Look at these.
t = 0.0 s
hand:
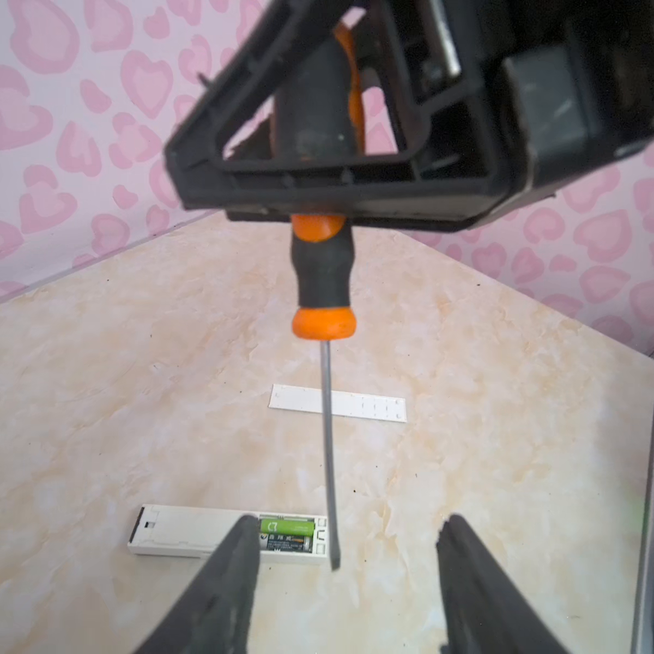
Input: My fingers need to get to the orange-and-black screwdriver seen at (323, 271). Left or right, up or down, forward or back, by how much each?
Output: Move 6mm to the left, 55mm up and 36mm forward.
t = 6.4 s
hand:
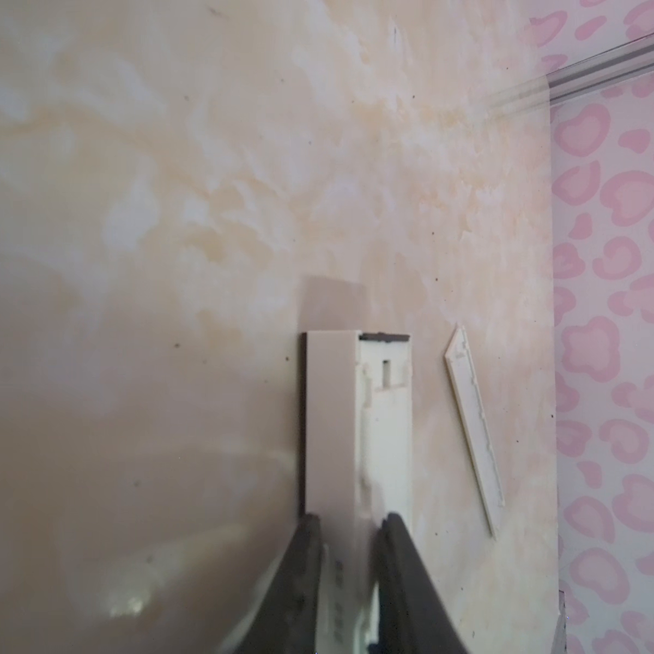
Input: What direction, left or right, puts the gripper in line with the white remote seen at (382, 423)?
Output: Right, judging by the image.
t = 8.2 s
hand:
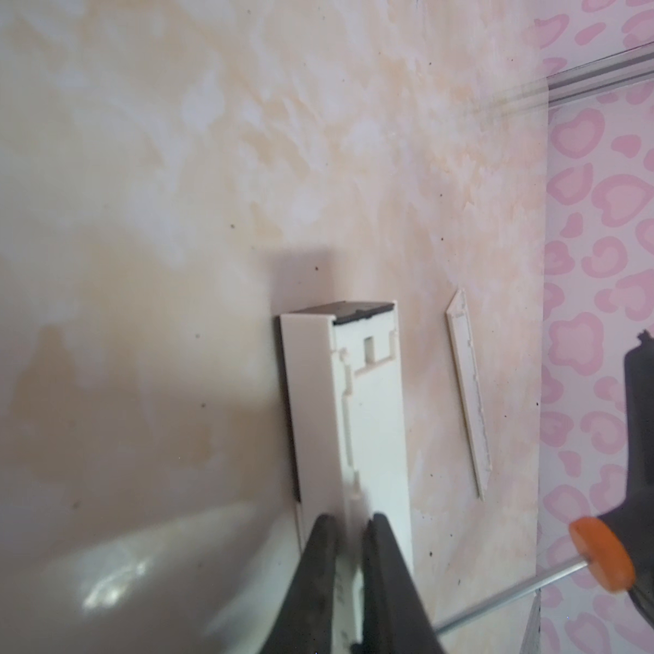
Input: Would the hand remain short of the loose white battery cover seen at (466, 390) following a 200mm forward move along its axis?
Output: No
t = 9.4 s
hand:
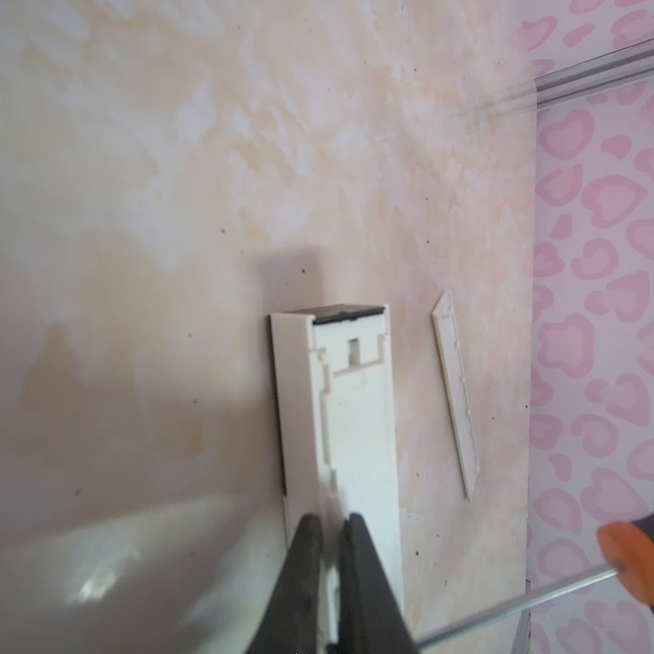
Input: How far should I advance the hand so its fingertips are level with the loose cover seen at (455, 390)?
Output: 134mm from the fingertips.
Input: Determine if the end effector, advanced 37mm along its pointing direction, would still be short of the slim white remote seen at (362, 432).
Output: No
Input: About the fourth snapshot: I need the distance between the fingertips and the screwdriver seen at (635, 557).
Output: Something like 86mm.
